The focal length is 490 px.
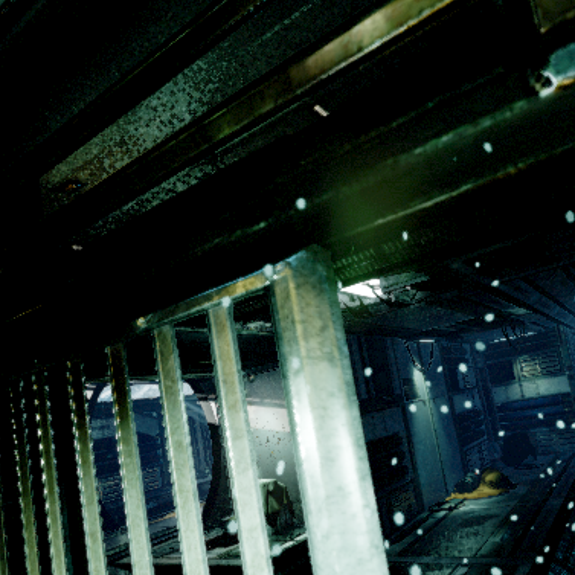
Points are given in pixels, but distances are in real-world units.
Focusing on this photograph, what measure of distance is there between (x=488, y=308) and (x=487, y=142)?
10258 millimetres

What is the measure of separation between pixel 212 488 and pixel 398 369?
535 cm

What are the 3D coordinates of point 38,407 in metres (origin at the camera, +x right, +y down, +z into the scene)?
(-0.60, 0.30, 1.22)

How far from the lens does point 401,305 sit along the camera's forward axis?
8717 millimetres

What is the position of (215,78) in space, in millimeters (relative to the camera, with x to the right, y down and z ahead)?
(-314, -935, 2433)

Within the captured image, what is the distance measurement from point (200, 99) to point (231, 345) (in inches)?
78.3

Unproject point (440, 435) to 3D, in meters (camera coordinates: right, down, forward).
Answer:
(4.37, 4.26, 13.17)

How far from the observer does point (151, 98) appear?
98.7 inches

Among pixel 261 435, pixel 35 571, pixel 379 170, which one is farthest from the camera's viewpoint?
pixel 261 435

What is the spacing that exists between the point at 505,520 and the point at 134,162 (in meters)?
10.5

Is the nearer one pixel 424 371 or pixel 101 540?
pixel 101 540

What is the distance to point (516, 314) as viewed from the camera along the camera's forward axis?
11807 mm

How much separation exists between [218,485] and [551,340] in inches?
497

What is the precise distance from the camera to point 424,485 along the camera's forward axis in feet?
37.8

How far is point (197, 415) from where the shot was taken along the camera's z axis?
732 inches

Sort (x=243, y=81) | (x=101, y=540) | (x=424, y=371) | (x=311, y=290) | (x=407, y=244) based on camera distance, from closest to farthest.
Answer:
(x=311, y=290) < (x=101, y=540) < (x=243, y=81) < (x=407, y=244) < (x=424, y=371)

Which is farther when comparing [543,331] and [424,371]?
[543,331]

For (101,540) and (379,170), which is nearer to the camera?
(379,170)

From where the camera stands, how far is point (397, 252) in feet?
19.4

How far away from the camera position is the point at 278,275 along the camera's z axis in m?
0.82

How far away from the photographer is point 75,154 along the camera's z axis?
286 centimetres

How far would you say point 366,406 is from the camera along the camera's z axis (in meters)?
10.3

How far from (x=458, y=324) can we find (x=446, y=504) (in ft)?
14.8
